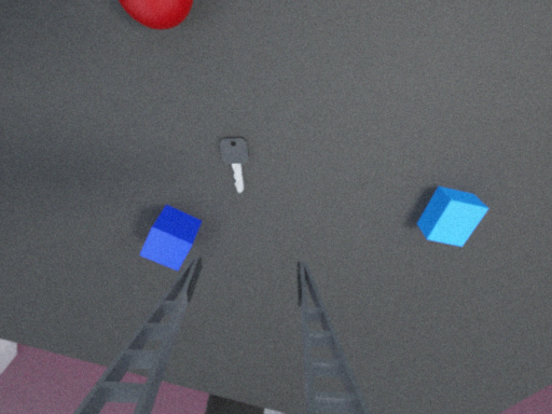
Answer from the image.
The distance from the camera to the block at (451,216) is 0.23 metres.
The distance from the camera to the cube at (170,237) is 0.23 metres.
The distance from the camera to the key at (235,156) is 0.23 metres.
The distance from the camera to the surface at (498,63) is 0.19 metres.
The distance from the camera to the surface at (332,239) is 0.27 metres.
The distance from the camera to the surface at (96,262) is 0.29 metres.
